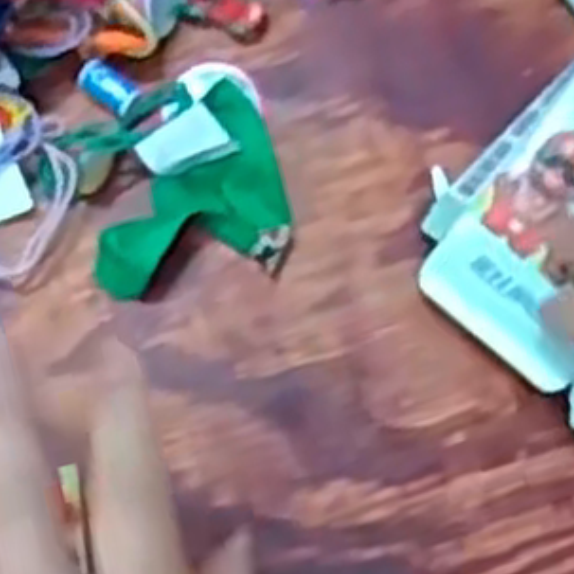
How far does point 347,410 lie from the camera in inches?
18.54

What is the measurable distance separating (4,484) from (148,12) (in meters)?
0.201

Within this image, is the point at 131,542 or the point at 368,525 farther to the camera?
the point at 368,525

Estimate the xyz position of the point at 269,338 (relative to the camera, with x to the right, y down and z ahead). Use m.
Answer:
(-0.006, 0.018, 0.480)

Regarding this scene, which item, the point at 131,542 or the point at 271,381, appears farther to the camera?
the point at 271,381

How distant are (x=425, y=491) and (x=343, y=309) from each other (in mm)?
71

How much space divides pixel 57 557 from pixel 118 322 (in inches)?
5.79

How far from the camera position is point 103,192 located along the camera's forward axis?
19.73 inches

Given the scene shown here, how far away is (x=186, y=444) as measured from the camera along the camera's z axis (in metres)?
0.471

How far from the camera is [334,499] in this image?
463mm

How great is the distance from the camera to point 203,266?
0.488 m

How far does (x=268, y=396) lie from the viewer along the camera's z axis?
1.555ft

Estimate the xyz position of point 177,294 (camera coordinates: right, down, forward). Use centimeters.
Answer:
(-3.9, 0.3, 48.5)

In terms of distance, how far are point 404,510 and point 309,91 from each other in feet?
0.520

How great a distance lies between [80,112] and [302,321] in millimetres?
115

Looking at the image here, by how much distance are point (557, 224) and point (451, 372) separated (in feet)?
0.212

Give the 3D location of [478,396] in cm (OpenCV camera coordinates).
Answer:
(6.7, 3.9, 47.3)

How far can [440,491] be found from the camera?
1.520 ft

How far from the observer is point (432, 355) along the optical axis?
47.9cm

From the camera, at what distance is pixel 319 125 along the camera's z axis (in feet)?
1.638

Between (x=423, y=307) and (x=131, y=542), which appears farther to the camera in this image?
(x=423, y=307)
